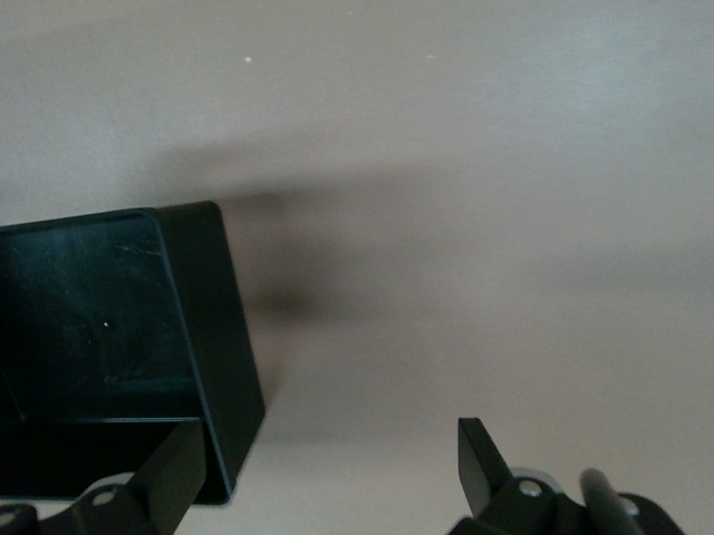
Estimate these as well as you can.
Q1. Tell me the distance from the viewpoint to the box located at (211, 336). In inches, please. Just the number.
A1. 12.8

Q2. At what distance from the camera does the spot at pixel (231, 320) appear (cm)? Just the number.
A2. 36.7

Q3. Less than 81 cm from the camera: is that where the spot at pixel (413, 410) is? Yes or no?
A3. Yes.

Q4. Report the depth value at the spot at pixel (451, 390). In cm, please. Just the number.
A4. 39.5

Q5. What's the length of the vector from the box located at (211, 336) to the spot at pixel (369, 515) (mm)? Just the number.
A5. 276

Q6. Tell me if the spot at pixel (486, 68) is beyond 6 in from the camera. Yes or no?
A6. Yes.

